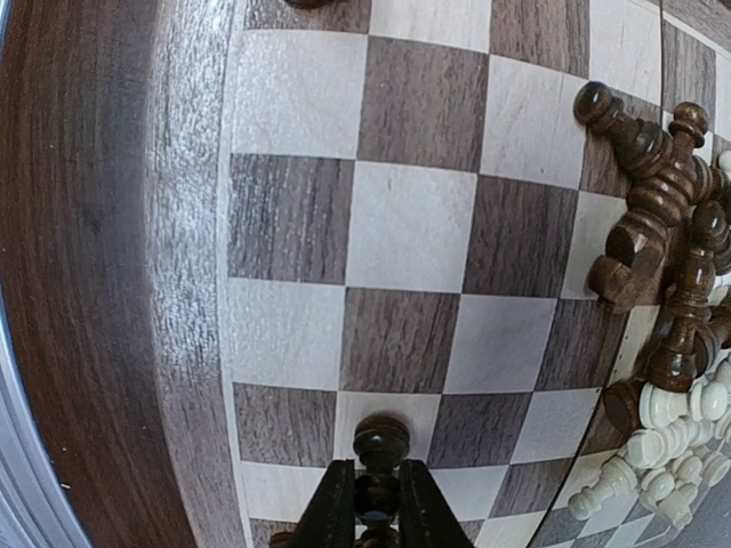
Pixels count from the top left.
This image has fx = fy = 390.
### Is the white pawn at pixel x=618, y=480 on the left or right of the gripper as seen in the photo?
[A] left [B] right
B

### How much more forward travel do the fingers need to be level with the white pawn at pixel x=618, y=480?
0.7 centimetres

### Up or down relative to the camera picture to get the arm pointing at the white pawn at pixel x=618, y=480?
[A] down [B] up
A

